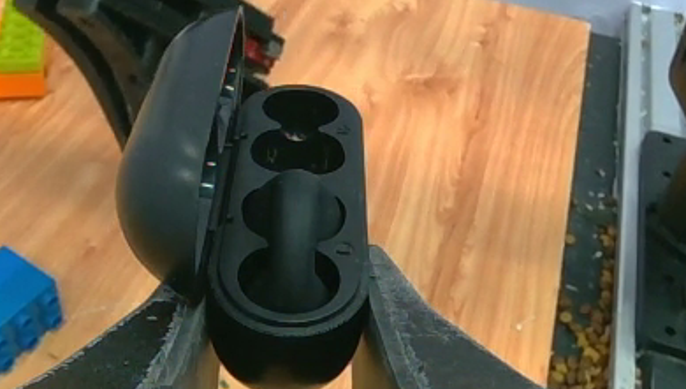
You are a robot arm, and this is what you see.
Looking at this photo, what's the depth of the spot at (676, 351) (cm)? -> around 43.0 centimetres
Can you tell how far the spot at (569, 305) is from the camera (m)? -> around 0.462 metres
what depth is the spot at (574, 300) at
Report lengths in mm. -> around 469 millimetres
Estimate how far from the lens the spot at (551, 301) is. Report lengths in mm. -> around 448 millimetres
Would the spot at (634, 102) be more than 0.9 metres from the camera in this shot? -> nope
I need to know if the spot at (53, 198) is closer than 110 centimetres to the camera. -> yep
